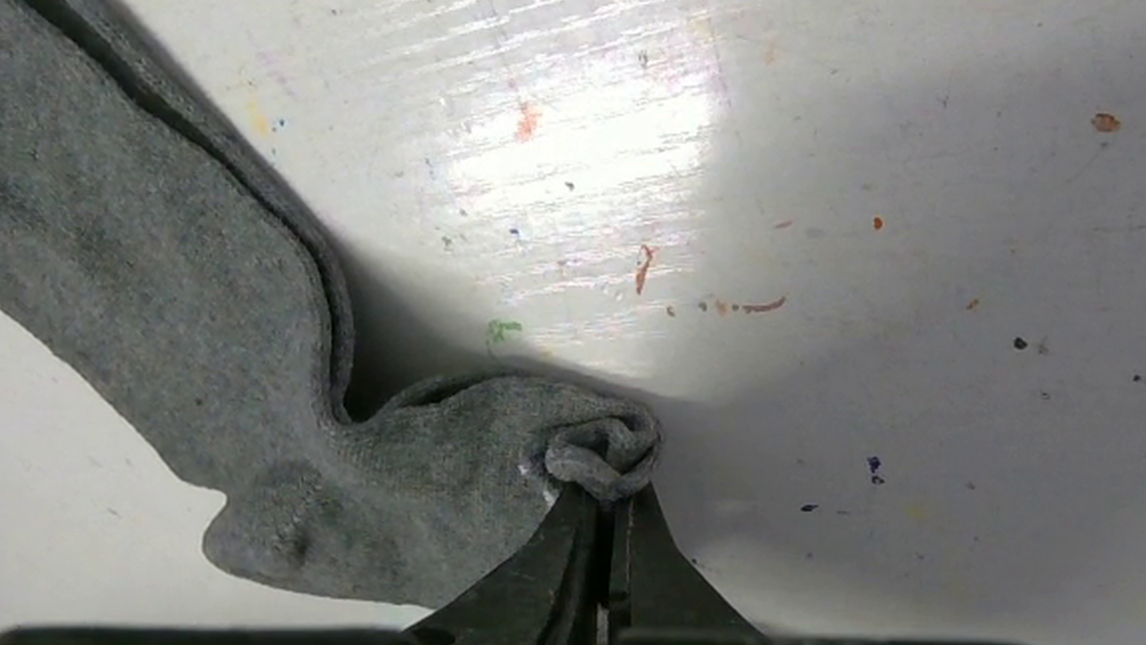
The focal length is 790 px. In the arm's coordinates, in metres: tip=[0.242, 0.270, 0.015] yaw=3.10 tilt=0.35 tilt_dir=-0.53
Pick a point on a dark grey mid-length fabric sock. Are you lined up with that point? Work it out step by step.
Dark grey mid-length fabric sock: at (148, 250)
Where the gripper would land: (621, 477)
Gap right in the image ≈ -0.091 m
Gap up in the image ≈ 0.037 m
Image right, in the arm's axes = (cos(yaw), sin(yaw)) = (cos(3.10), sin(3.10)) = (-0.999, 0.042)
Image up, in the arm's axes = (-sin(yaw), cos(yaw)) = (-0.042, -0.999)
Move = gap right · image right + gap up · image up = -0.091 · (-0.999, 0.042) + 0.037 · (-0.042, -0.999) = (0.089, -0.041) m
Goal = tip + move = (0.242, 0.270) + (0.089, -0.041) = (0.331, 0.229) m
Length of the move = √(0.089² + (-0.041)²) = 0.098 m
Lined up (within 0.02 m)? 0.098 ≥ 0.02, so no
